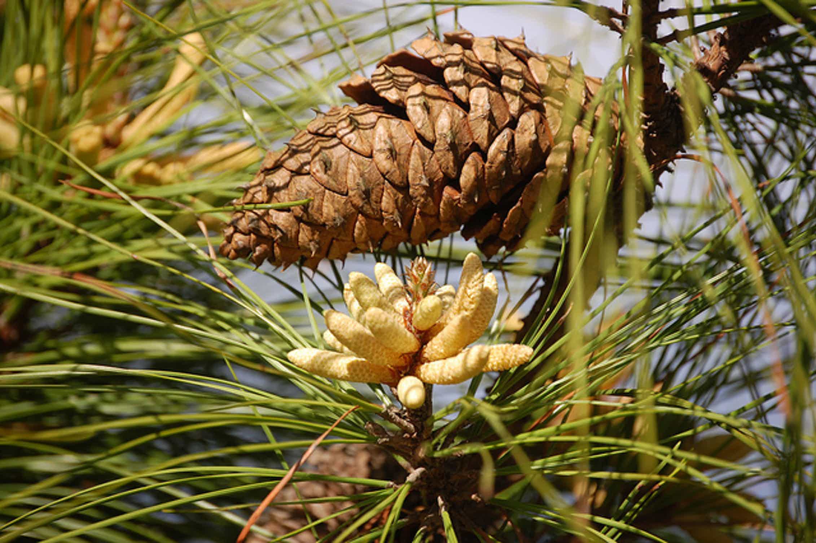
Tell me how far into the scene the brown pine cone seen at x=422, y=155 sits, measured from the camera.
It's 10 in away.
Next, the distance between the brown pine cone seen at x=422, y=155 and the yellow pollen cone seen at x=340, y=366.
My estimate is 2 in.
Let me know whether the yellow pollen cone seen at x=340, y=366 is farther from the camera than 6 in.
Yes
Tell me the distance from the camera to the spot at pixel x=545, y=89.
It's about 10 in away.
